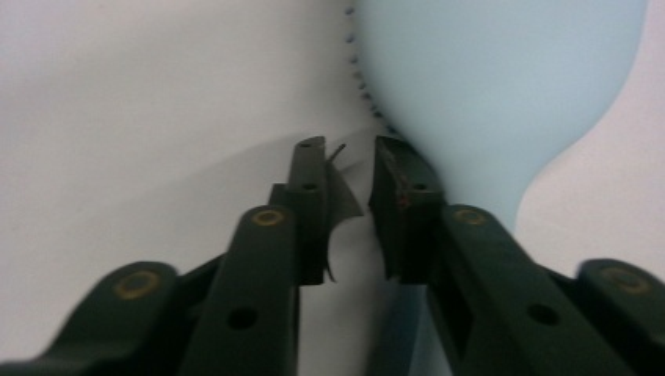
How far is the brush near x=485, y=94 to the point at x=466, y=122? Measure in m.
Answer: It's about 0.008 m.
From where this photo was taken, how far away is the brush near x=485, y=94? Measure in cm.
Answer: 8.3 cm, roughly.
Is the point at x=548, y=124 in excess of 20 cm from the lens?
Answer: No
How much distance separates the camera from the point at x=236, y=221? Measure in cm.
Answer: About 11.2 cm.
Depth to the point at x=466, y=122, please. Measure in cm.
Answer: Depth: 8.5 cm.
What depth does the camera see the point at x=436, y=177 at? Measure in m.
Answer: It's 0.090 m away.
